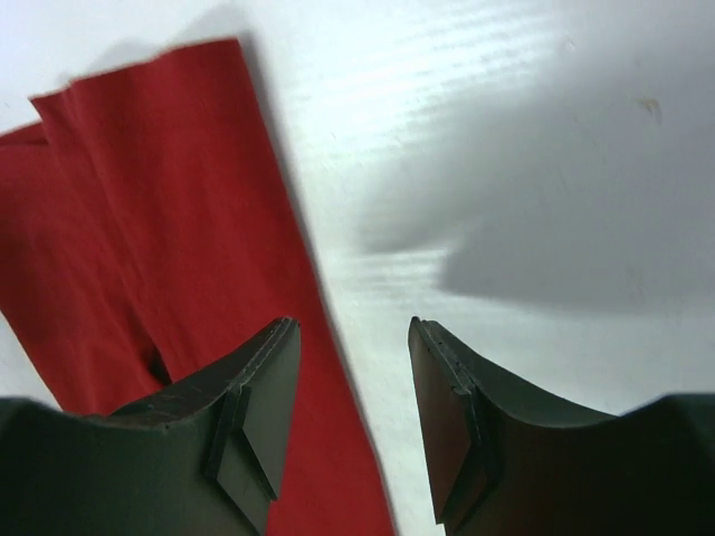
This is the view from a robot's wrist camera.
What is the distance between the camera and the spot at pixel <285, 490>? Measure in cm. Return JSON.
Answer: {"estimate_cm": 25.1}
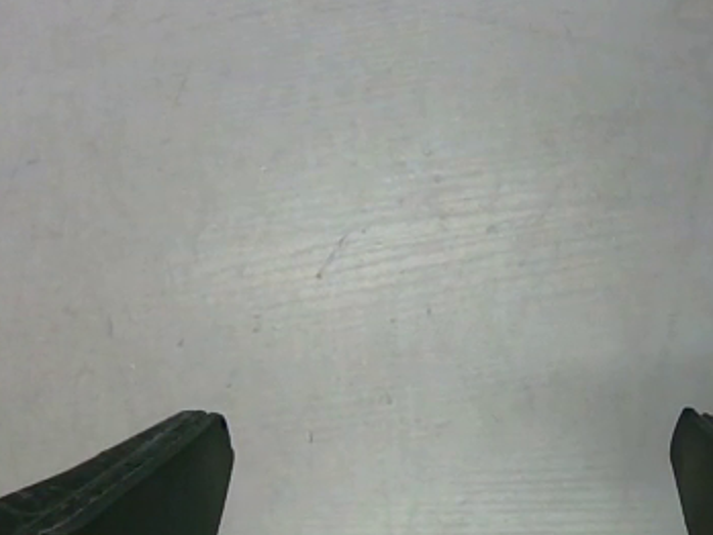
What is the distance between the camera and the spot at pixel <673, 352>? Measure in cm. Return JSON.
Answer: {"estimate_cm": 29.1}
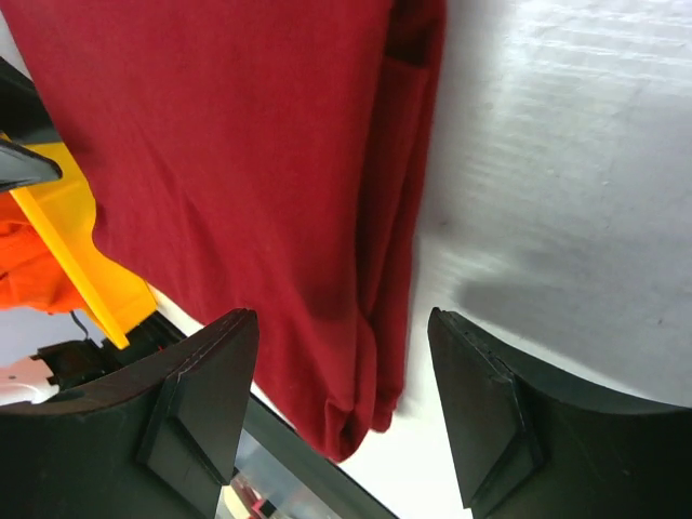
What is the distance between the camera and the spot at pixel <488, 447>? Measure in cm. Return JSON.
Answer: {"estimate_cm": 9.1}
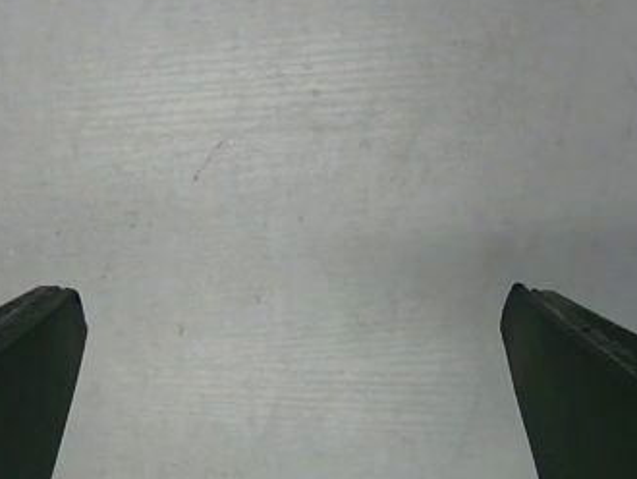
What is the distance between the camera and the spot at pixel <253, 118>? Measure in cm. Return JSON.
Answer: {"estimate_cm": 31.8}
